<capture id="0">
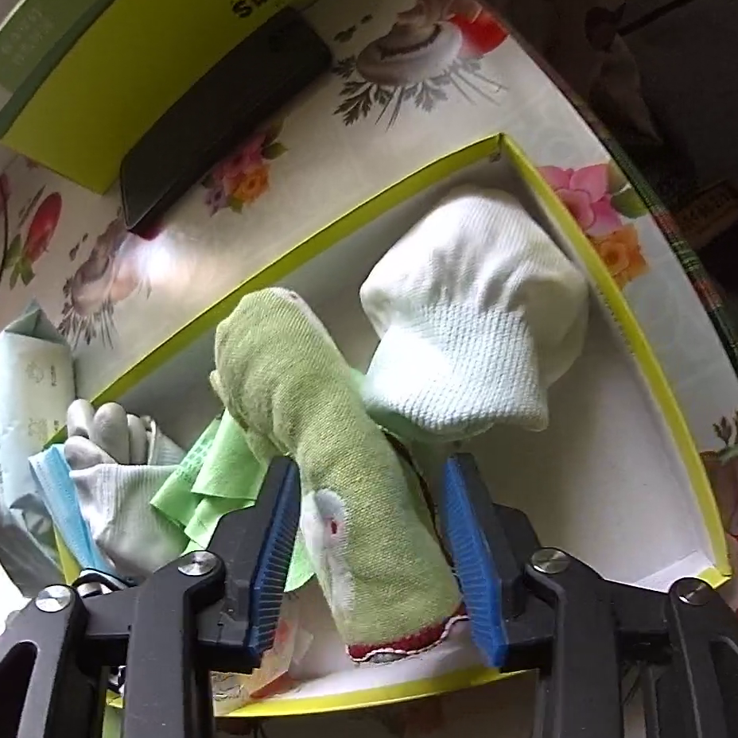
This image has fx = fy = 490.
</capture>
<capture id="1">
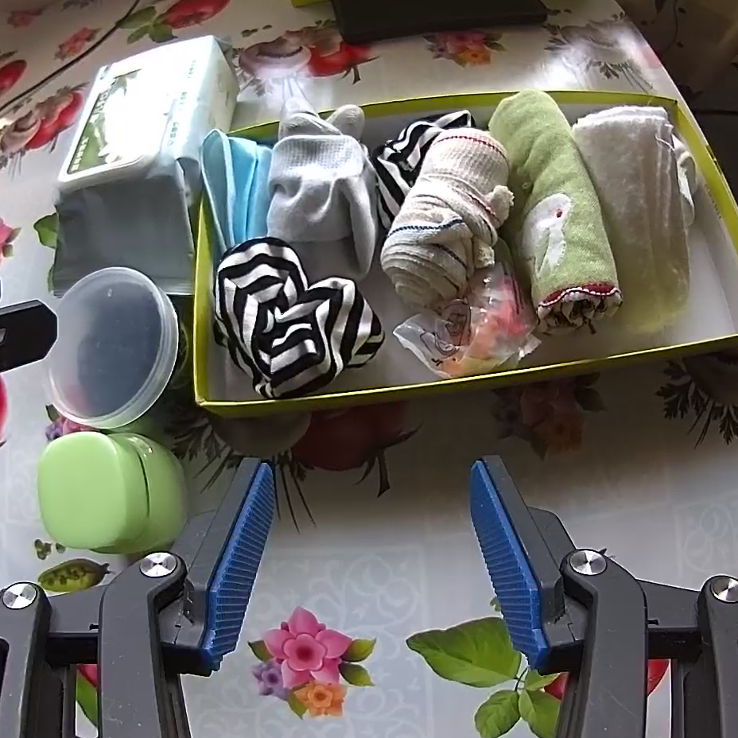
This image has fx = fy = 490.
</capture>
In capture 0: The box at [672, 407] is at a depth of 4 inches.
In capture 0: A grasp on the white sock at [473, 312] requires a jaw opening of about 3 inches.
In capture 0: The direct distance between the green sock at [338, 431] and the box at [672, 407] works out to 4 inches.
